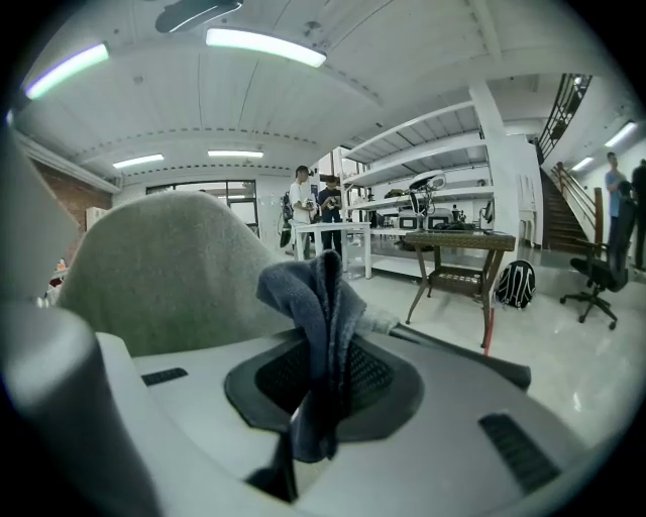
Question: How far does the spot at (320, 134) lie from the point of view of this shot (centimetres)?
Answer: 292.2 cm

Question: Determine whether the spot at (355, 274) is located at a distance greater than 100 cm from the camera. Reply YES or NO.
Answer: YES

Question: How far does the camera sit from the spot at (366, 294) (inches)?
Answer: 62.4 in

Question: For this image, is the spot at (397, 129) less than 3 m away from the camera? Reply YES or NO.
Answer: YES

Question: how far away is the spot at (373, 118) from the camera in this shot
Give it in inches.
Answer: 88.9 in

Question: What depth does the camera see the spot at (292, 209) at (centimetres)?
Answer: 215.5 cm

